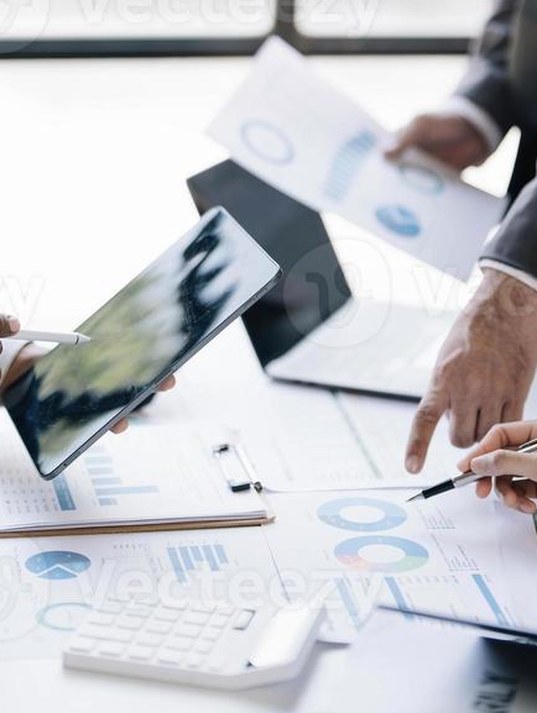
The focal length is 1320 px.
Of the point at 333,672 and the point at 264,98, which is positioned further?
the point at 264,98

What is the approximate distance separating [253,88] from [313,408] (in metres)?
0.57

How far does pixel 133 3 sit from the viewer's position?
2.97 metres

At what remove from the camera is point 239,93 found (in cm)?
197

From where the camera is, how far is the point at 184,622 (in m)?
1.14

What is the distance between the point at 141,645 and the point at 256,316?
0.84 m

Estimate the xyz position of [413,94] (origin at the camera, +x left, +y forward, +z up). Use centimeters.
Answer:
(-37, 336, 67)

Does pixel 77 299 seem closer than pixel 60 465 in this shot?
No

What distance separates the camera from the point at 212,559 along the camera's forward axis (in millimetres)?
1280

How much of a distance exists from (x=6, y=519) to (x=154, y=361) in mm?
218

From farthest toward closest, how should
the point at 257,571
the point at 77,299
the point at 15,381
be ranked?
the point at 77,299
the point at 15,381
the point at 257,571

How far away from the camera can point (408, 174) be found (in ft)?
6.55

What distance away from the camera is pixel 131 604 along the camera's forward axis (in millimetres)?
1162

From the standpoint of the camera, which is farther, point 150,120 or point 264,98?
point 150,120

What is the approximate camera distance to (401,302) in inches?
80.5

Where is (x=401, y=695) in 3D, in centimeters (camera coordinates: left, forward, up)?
(-10, 97, -25)

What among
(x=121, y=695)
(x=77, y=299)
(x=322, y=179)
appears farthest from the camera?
(x=77, y=299)

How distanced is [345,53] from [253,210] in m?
1.28

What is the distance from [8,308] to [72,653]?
178cm

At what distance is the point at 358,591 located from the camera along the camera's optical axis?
123 centimetres

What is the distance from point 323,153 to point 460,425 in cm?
60

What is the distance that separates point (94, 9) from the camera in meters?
2.95

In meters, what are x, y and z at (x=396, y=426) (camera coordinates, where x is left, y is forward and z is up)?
(-0.16, 1.62, -0.09)
